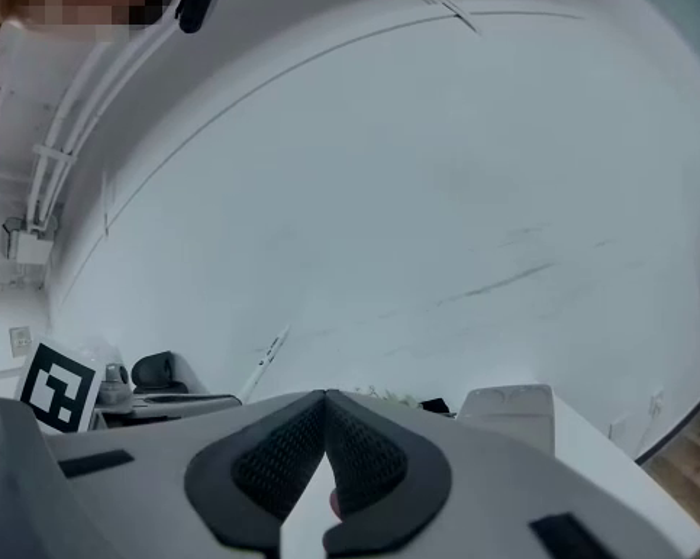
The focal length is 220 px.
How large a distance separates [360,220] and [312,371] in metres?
0.51

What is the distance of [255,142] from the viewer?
0.76 metres

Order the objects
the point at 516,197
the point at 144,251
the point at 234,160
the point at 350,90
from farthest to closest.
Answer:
the point at 144,251
the point at 234,160
the point at 350,90
the point at 516,197

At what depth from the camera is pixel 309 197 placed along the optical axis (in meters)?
0.70

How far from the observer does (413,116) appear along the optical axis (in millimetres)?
632

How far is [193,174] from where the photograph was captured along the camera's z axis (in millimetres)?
833

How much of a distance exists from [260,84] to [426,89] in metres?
0.73

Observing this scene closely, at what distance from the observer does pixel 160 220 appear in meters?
0.89

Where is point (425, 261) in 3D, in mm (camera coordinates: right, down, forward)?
(219, -52, 625)

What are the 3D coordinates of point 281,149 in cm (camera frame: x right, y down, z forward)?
(-24.7, -49.2, 73.0)

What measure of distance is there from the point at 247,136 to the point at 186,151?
42.6cm

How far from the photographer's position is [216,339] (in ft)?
2.56

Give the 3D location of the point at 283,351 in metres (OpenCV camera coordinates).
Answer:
(-0.228, 0.250, 0.712)

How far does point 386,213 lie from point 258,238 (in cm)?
45.1

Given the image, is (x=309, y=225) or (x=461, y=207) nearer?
(x=461, y=207)

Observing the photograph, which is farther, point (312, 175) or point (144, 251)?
point (144, 251)

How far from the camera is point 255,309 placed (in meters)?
0.74

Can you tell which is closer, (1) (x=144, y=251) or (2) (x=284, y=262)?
(2) (x=284, y=262)

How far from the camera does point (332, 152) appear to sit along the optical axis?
2.257 feet

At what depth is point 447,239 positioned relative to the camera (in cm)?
61.2

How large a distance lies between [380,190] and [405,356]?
0.51 meters

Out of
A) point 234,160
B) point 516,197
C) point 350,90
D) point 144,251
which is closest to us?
point 516,197

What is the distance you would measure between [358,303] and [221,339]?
0.58 metres
